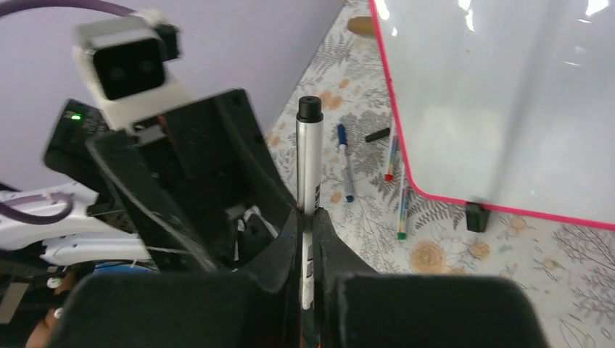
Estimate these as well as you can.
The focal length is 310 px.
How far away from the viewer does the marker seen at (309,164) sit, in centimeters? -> 12.4 cm
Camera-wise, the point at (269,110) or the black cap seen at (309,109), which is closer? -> the black cap seen at (309,109)
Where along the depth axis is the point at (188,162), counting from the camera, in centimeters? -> 20.4 cm
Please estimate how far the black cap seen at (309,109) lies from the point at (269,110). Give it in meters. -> 0.685 m
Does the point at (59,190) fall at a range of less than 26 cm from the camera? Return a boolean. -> false
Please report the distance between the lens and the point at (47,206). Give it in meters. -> 0.354 m
